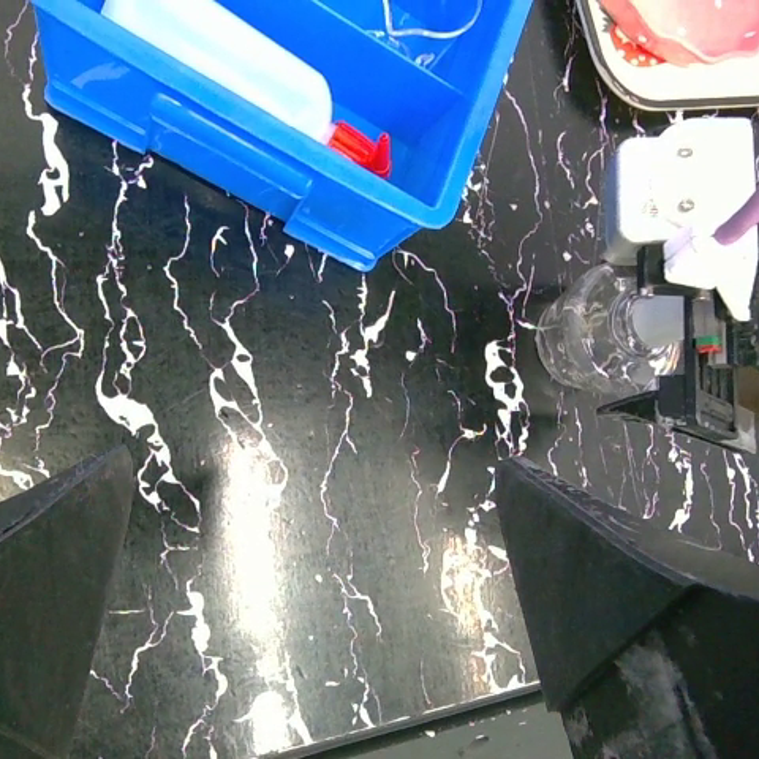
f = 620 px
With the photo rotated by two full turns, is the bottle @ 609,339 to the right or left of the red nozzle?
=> Right.
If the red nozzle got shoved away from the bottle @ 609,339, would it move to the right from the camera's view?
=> No.
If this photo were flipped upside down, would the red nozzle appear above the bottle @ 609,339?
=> No.
